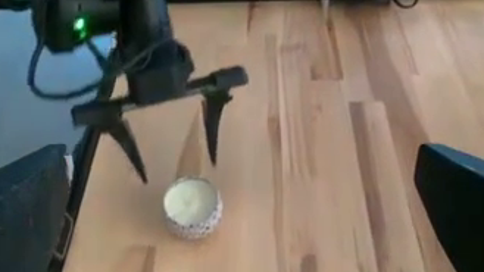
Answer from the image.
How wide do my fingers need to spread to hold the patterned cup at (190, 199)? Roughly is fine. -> Around 0.06 meters.
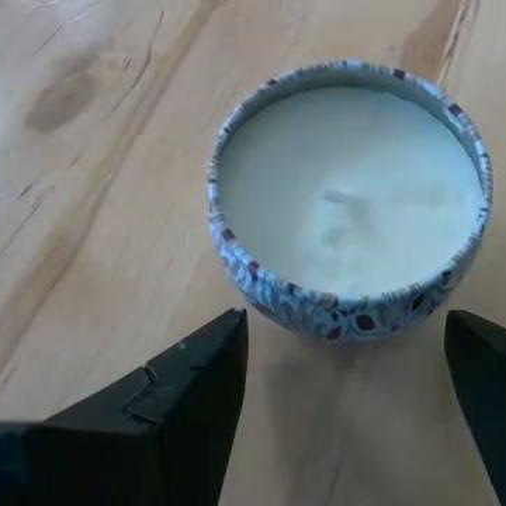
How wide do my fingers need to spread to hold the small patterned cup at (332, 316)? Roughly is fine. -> Around 0.05 meters.
